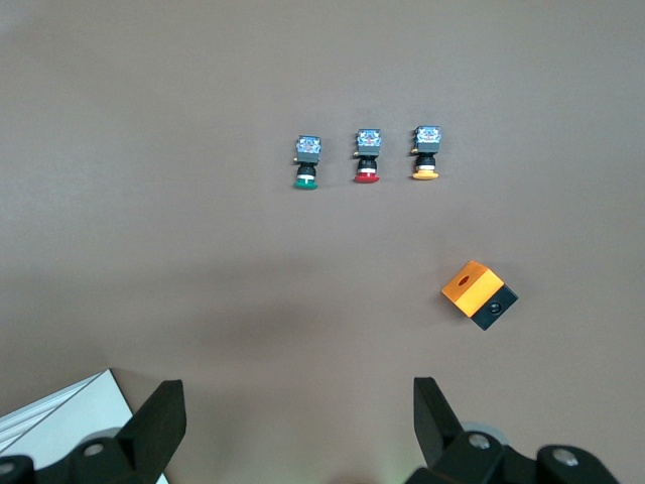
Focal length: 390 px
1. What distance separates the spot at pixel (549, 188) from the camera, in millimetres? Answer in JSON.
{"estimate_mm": 623}
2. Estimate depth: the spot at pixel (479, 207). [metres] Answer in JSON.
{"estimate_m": 0.630}
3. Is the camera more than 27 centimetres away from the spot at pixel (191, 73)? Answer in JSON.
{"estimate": true}
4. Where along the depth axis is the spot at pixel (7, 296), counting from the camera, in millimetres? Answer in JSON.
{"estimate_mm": 660}
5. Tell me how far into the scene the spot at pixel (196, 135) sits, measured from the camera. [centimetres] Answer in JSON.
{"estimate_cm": 62.3}
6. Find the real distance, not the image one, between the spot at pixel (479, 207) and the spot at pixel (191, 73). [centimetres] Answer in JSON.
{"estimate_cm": 50.4}
